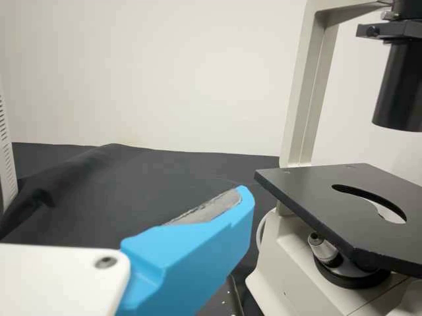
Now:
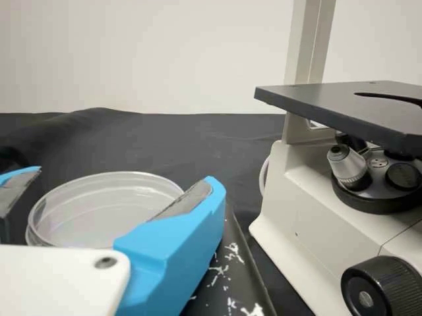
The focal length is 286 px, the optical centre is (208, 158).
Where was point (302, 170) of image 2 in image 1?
[291, 238]
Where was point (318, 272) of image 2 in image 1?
out of view
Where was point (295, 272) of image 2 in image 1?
out of view
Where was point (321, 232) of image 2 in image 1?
[303, 296]
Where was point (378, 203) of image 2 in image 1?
[346, 279]
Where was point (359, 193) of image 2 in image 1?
[333, 270]
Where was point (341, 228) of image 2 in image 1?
[317, 296]
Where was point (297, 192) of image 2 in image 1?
[285, 259]
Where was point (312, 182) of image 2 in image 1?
[298, 252]
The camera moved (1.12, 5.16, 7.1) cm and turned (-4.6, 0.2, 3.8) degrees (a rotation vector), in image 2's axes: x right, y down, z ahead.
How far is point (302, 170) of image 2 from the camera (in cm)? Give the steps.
In image 1: (291, 238)
Lens distortion: small
Without the rotation = (291, 238) rotated by (4.6, -0.2, -3.8) degrees = (293, 208)
Parallax in y = 208 - 170 = 38 px
Pixels from centre = 208 - 158 = 50 px
Depth = (focal length × move down - pixels from centre × move ahead) / parallax = (286 × 5.16 - 50 × 7.1) / 38 = (1475.76 - 355) / 38 = 1120.76 / 38 = 29.5 cm
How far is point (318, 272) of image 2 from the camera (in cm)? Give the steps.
In image 1: out of view, so can't triangulate
Estimated depth ≈ 25.9 cm
